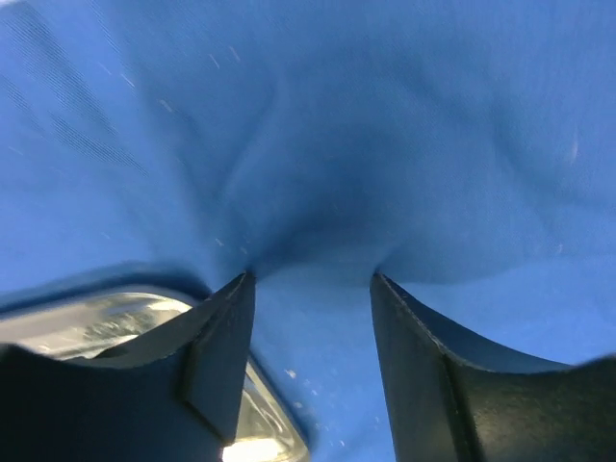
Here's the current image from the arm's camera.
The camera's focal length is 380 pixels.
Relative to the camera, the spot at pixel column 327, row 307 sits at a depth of 16.3 cm.
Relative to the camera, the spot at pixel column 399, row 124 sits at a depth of 11.8 cm.
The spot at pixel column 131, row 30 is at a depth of 10.6 cm.
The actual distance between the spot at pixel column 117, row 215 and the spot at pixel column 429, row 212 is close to 11.5 cm.
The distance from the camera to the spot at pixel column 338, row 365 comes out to 18.4 cm.
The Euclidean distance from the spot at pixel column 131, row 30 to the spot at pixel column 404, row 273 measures 12.3 cm.
